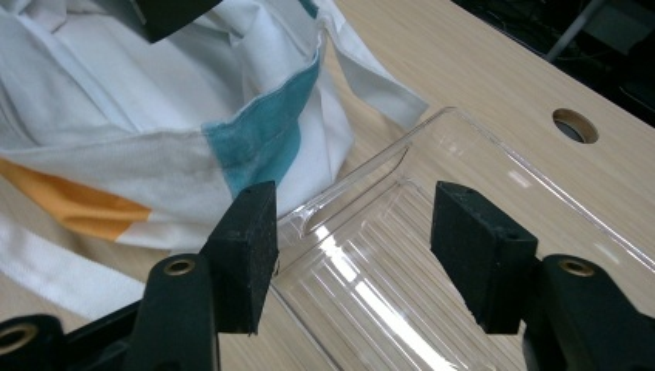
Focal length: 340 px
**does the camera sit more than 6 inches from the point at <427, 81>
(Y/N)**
Y

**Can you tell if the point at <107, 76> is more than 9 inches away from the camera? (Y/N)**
Y

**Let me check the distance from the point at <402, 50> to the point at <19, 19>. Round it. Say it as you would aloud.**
thirteen inches

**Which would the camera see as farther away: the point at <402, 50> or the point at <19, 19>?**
the point at <402, 50>

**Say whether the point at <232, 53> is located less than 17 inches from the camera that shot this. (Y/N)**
Y

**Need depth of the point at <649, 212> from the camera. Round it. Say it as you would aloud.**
twelve inches

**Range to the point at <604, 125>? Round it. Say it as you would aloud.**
fourteen inches

